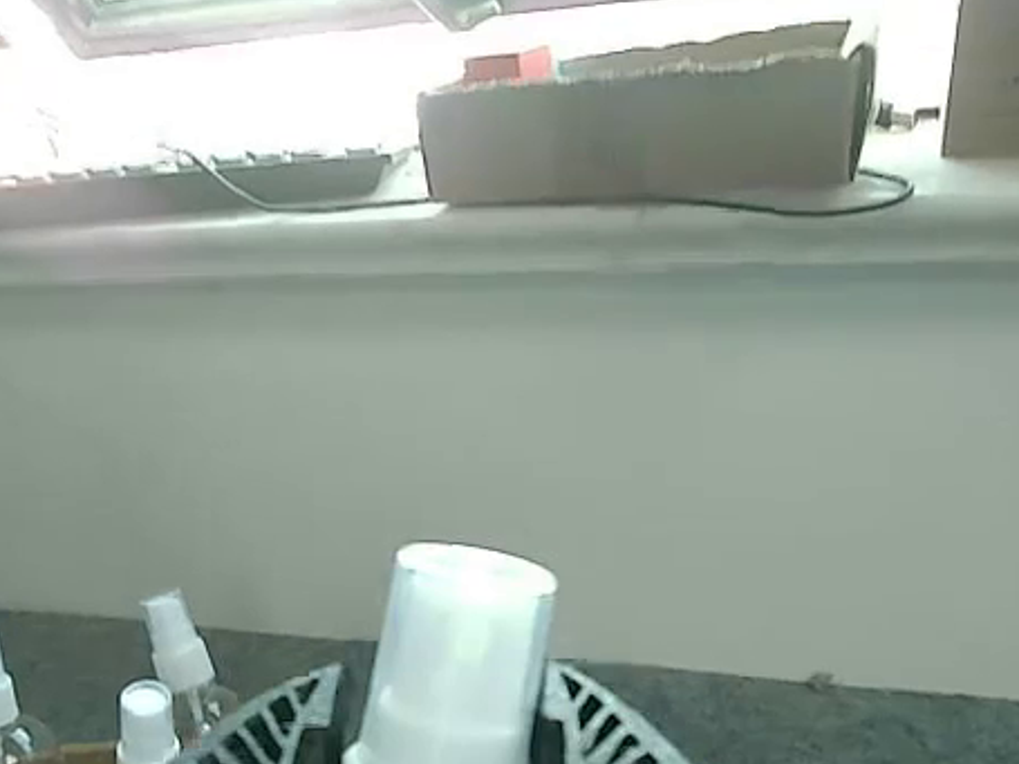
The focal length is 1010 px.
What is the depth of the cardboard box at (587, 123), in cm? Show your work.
True size ≈ 17.9 cm
Edge pixels: (422, 136), (871, 101)
Size in pixels = sqrt((871 - 422)^2 + (136 - 101)^2) = 450 px
Distance = focal length * true size / size in pixels = 1010 * 17.9 / 450 = 40.2 cm
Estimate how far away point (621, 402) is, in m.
0.494
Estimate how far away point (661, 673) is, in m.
0.553
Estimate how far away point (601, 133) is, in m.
0.406
